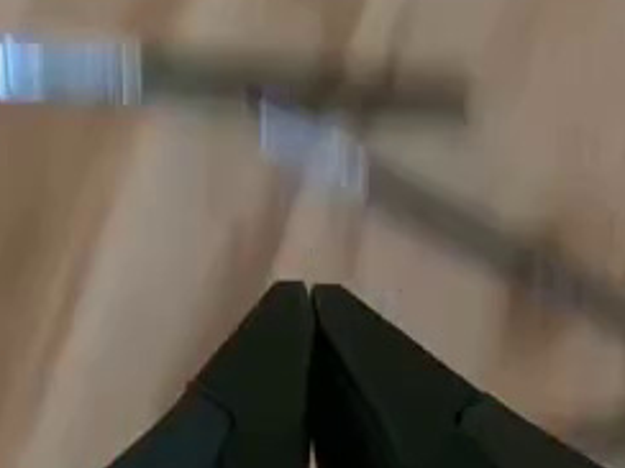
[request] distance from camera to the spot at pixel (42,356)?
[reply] It's roughly 20.4 centimetres from the lens.
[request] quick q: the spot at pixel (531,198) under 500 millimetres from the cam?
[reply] yes
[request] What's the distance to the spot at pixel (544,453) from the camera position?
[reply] It's roughly 6.7 centimetres from the lens.
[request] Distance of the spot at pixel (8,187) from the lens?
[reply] The spot at pixel (8,187) sits about 20.8 centimetres away.
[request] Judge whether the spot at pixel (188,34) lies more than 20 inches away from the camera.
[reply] no
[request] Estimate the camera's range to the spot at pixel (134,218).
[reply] Around 20.9 centimetres.
